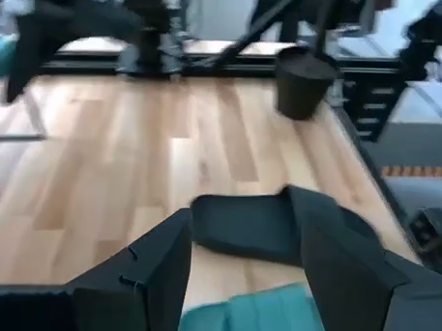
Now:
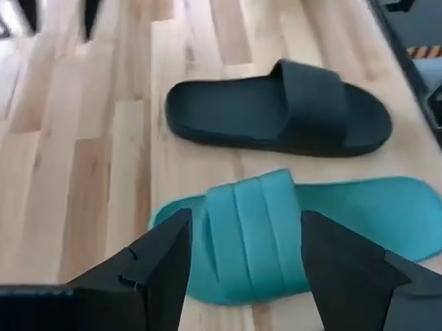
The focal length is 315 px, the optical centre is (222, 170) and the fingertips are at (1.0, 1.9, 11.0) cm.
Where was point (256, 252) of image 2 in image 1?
out of view
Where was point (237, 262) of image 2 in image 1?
out of view
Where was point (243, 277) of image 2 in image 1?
out of view
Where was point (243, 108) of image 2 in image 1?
[254, 222]
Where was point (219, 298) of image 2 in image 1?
out of view
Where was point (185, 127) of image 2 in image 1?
[203, 236]
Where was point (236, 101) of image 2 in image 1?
[249, 216]
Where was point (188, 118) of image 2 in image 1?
[206, 227]
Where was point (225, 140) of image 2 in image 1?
[238, 250]
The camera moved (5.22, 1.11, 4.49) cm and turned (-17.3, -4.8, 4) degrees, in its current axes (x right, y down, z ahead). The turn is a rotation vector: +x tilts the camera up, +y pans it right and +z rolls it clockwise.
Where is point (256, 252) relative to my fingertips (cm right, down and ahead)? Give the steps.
Same point in image 1: out of view, so can't triangulate
Depth ≈ 24.5 cm
Right of the camera = (x − centre x) × depth / focal length = (256 − 222) × 24.5 / 315 = 2.6 cm
Down from the camera = (y − centre y) × depth / focal length = (252 − 170) × 24.5 / 315 = 6.4 cm
From the fingertips = (right, down, depth) − fingertips = (2.6, 6.4, 24.5) − (1.0, 1.9, 11.0) = (1.6, 4.5, 13.5) cm
Between the fingers? no
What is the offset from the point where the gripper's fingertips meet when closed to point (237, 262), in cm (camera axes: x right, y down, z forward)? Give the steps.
Same point in image 1: out of view, so can't triangulate
Depth ≈ 24.6 cm
Right of the camera = (x − centre x) × depth / focal length = (237 − 222) × 24.6 / 315 = 1.2 cm
Down from the camera = (y − centre y) × depth / focal length = (262 − 170) × 24.6 / 315 = 7.2 cm
From the fingertips = (right, down, depth) − fingertips = (1.2, 7.2, 24.6) − (1.0, 1.9, 11.0) = (0.2, 5.3, 13.6) cm
Between the fingers? no
